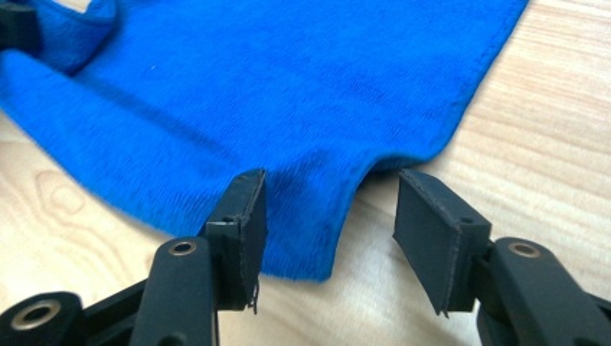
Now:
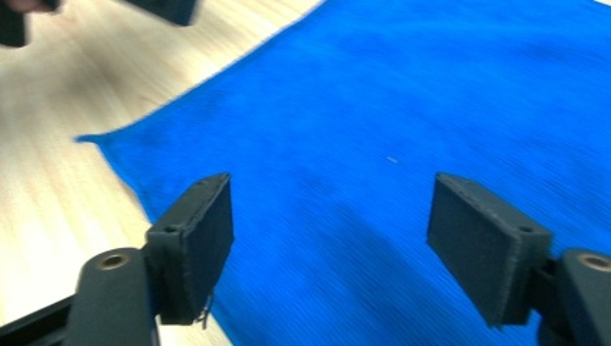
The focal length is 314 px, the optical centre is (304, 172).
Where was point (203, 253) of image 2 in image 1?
on the gripper
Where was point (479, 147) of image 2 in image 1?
[223, 62]
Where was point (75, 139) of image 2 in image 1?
out of view
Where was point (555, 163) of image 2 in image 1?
[279, 56]
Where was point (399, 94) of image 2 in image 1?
[167, 41]
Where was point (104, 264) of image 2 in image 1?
on the gripper
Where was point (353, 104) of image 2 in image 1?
[129, 60]
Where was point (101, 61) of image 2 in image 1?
out of view
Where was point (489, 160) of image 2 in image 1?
[229, 70]
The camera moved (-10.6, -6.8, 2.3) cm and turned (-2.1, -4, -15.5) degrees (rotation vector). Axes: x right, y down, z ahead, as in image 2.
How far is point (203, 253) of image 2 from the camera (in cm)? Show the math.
Match in image 1: it moves with the camera, so can't triangulate
Depth ≈ 7.5 cm
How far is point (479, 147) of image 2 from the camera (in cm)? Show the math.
Match in image 1: (223, 62)
Lens distortion: small
Without the rotation = (223, 62) rotated by (2.1, 4, 15.5) degrees = (278, 36)
Shift in x = 278 − 479 = -201 px
Pixels from centre = 278 − 304 = -26 px
Depth = (focal length × move right − pixels from centre × move ahead) ÷ shift = (314 × (-10.6) − (-26) × 2.3) ÷ (-201) = (-3328.4 − (-59.8)) ÷ (-201) = -3268.6 ÷ (-201) = 16.3 cm
